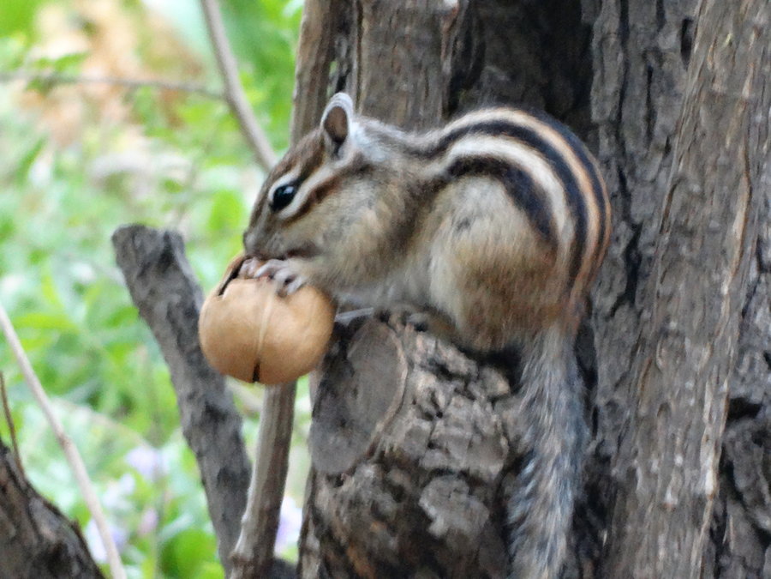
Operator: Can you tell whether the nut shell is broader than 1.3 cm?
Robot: yep
